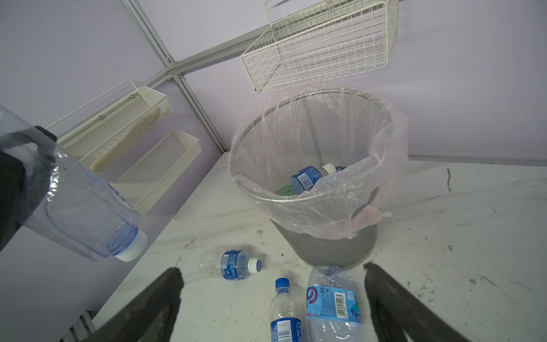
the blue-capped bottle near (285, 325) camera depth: 336 millimetres.
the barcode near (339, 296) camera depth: 350 millimetres.
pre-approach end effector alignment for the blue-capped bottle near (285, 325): 30 millimetres right; 299 millimetres down.
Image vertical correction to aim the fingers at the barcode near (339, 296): Down.
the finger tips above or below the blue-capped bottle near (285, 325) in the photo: Above.
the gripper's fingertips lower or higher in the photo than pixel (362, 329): Higher.
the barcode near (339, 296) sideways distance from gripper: 128 millimetres right.
